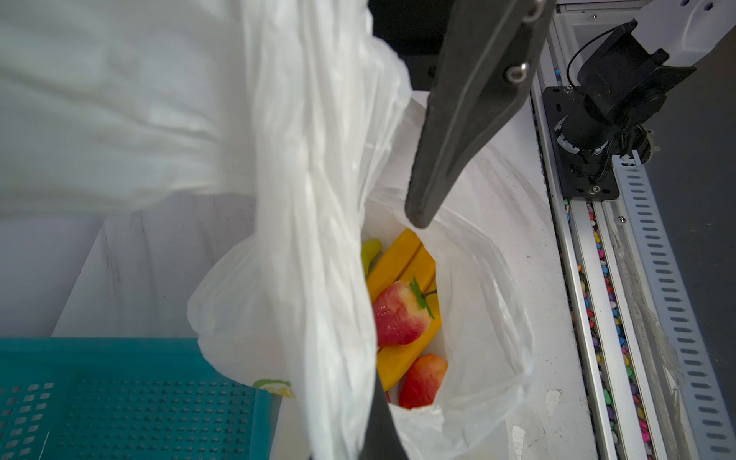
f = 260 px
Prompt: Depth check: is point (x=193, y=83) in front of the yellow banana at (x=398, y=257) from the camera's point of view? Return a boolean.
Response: true

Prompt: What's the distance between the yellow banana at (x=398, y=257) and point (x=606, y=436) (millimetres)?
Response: ~291 millimetres

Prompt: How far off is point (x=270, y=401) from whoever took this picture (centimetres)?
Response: ~23.1 centimetres

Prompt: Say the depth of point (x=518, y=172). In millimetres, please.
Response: ~404 millimetres

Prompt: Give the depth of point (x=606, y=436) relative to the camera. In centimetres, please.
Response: ~28.5 centimetres

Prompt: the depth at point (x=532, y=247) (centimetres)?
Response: ~36.2 centimetres

